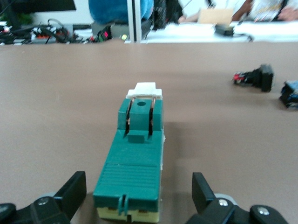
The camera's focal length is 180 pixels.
Prompt: Determine the vertical component, in the gripper camera image, of the load switch at (137, 163)'s offset from the gripper's pointing line. [m]
Response: up by 0.028

